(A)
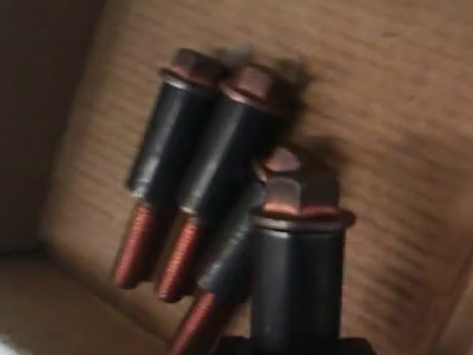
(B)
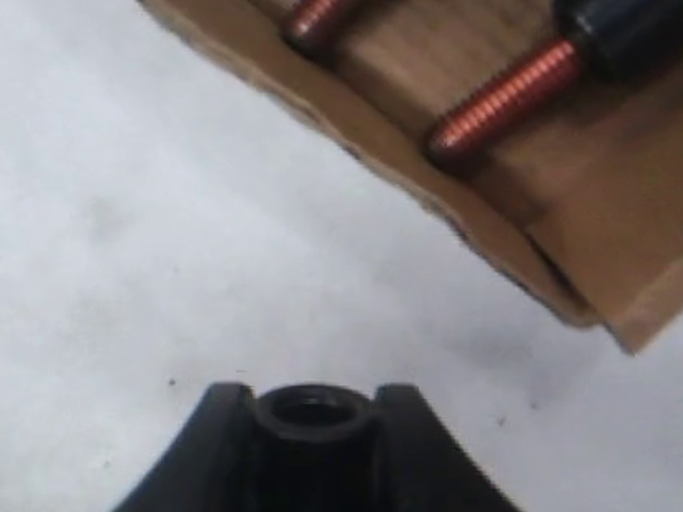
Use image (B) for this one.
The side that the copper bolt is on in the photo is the right.
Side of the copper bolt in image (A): left.
